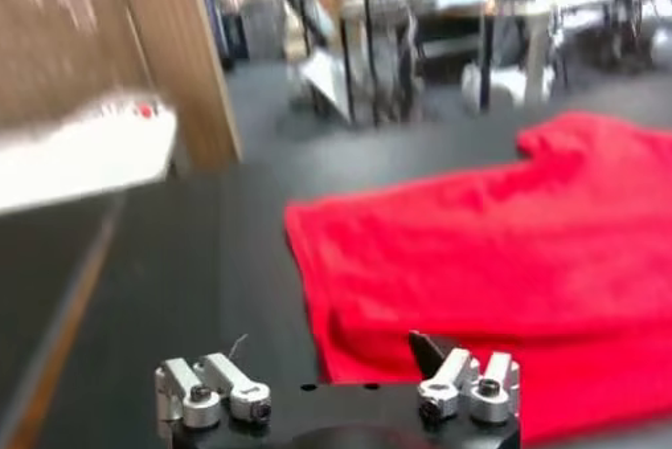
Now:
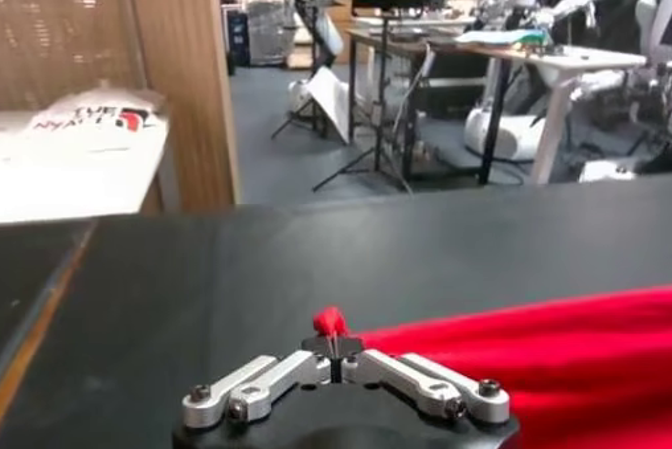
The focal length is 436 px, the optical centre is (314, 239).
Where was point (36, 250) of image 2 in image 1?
[88, 205]
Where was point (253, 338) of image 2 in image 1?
[248, 230]
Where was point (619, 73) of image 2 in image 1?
[597, 12]
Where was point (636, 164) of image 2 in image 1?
hidden
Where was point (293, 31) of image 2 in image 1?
[284, 20]
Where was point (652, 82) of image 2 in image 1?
[621, 14]
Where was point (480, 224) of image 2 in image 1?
[424, 143]
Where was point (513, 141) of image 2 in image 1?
[508, 93]
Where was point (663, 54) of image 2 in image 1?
out of view
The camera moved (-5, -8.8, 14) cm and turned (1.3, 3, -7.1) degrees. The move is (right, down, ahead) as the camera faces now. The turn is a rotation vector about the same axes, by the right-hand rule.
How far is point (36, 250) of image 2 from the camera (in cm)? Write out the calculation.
Same point in image 1: (88, 205)
Lens distortion: small
Without the rotation = (88, 205) rotated by (-1.3, -3, 7.1) degrees = (64, 184)
Parallax in y = 184 − 250 = -66 px
Pixels from centre = 184 − 239 = -55 px
Depth = (focal length × move down − pixels from centre × move ahead) ÷ parallax = (436 × (-8.8) − (-55) × 14) ÷ (-66) = (-3836.8 − (-770)) ÷ (-66) = -3066.8 ÷ (-66) = 46.5 cm
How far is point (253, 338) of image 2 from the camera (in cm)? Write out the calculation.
Same point in image 1: (248, 230)
Lens distortion: small
Without the rotation = (248, 230) rotated by (-1.3, -3, 7.1) degrees = (226, 230)
Parallax in y = 230 − 338 = -108 px
Pixels from centre = 230 − 239 = -9 px
Depth = (focal length × move down − pixels from centre × move ahead) ÷ parallax = (436 × (-8.8) − (-9) × 14) ÷ (-108) = (-3836.8 − (-126)) ÷ (-108) = -3710.8 ÷ (-108) = 34.4 cm
